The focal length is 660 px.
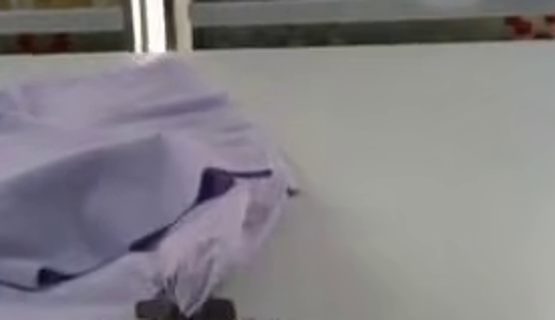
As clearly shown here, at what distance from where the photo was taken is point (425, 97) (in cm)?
51.5

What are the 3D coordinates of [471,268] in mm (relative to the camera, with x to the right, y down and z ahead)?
(87, 50, 320)

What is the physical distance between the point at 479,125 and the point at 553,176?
7.4 cm

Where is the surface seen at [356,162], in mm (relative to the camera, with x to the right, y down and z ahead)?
(46, 1, 417)

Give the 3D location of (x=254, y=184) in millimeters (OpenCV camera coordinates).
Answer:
(-14, 13, 364)

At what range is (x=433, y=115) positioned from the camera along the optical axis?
0.486 metres

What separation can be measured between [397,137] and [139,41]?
0.645 m

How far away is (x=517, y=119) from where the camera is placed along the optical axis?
48.0cm

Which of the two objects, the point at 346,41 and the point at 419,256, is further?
the point at 346,41

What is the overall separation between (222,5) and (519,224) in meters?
0.804

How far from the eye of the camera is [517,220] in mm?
361

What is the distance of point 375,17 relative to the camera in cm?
110.4

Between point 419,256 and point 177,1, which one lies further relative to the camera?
point 177,1

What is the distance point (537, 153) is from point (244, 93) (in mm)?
208

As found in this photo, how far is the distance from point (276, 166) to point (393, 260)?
0.323 feet

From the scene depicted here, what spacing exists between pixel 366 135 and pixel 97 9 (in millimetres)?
758

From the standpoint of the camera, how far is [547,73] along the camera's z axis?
0.565m

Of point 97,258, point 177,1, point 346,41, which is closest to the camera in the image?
point 97,258

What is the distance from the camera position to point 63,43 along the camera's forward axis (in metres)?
1.272

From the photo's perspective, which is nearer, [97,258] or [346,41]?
[97,258]

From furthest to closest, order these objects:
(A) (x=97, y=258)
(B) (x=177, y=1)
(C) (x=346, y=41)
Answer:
(C) (x=346, y=41) → (B) (x=177, y=1) → (A) (x=97, y=258)

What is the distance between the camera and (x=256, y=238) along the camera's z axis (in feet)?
1.072

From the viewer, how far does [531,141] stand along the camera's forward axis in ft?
1.462
